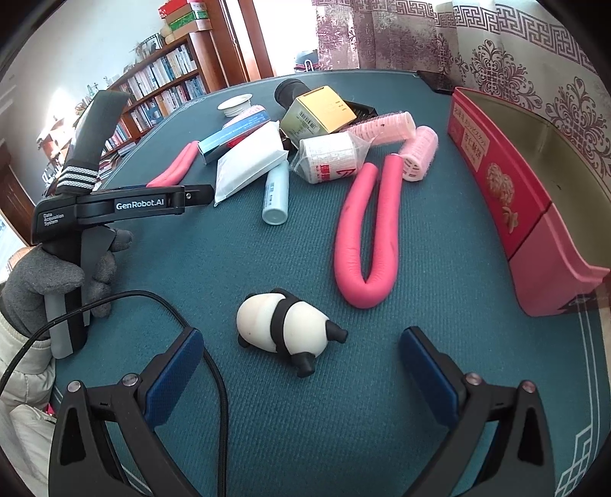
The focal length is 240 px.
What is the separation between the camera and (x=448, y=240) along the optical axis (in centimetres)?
13.0

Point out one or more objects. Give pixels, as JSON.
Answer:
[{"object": "red rectangular tin container", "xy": [497, 161]}]

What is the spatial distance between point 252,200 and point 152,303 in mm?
114

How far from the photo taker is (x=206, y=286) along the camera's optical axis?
146 millimetres

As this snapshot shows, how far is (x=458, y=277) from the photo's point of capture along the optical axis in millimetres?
115

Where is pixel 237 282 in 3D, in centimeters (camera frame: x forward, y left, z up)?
(14.3, 4.0, -1.3)

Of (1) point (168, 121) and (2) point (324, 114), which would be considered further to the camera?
(1) point (168, 121)

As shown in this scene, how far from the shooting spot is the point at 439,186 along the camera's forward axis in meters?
0.158

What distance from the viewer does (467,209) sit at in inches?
5.54

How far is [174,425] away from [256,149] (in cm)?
21.0

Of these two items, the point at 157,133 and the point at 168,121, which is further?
the point at 168,121

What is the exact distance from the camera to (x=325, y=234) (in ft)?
0.495

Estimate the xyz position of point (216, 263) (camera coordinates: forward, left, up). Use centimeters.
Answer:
(15.5, 5.9, -0.1)

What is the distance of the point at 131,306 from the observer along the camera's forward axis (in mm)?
150

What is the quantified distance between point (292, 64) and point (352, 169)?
3.397 meters

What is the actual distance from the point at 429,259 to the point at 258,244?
110 mm

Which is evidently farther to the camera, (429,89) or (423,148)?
(429,89)

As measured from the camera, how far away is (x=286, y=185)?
0.169 metres
